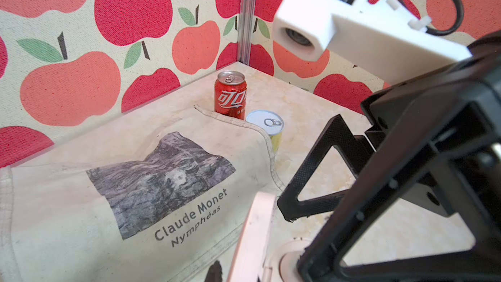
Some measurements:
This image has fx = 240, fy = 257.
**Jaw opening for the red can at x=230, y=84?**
2.4 inches.

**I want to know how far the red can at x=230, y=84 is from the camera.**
17.9 inches.

